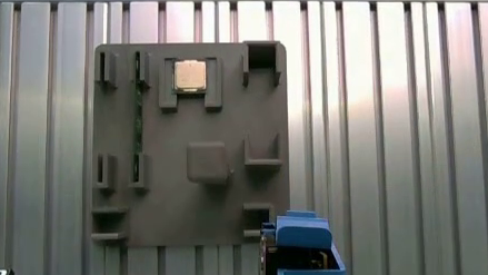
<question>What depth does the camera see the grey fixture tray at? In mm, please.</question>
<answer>467 millimeters</answer>
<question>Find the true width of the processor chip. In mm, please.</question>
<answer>31 millimeters</answer>
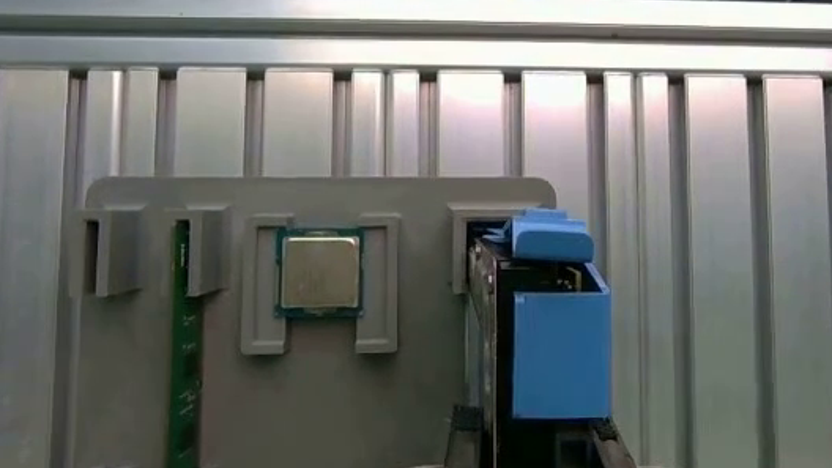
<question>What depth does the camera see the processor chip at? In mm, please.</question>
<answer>261 millimeters</answer>
